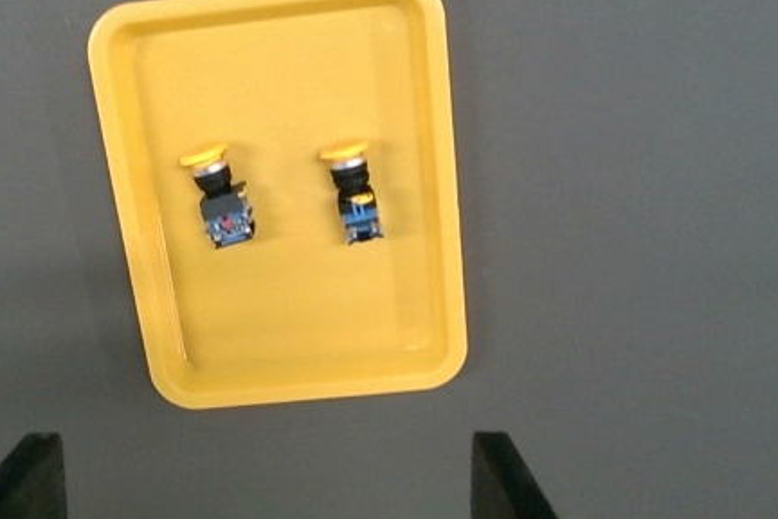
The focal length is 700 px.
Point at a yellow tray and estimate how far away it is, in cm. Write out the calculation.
Pixel: (281, 72)
Opposite edges: (119, 215), (455, 173)
Apparent size = √((455 − 119)² + (215 − 173)²) = 339 px
Actual size ≈ 26.5 cm
Distance = focal length × actual size / apparent size = 700 × 26.5 / 339 = 54.7 cm
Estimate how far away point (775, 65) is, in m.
0.525
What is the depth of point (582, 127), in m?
0.545
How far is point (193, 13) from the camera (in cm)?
51.3
